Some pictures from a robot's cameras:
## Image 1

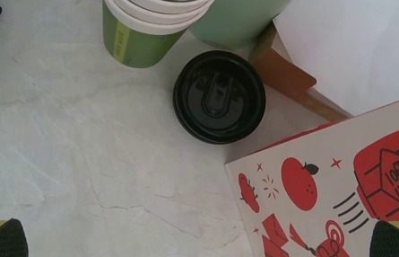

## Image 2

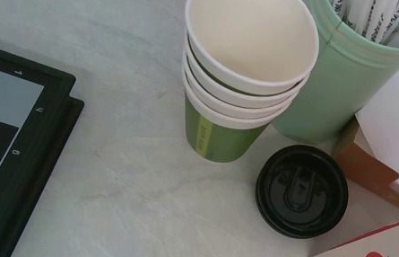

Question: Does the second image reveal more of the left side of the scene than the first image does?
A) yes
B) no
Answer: A)

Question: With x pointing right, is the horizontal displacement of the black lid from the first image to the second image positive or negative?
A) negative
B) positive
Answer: B)

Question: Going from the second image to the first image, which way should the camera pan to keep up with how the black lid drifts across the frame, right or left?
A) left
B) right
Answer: A)

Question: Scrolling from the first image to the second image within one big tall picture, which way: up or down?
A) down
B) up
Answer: B)

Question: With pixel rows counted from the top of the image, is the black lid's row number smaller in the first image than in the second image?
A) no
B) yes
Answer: B)

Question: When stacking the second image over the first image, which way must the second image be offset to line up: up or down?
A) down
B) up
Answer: B)

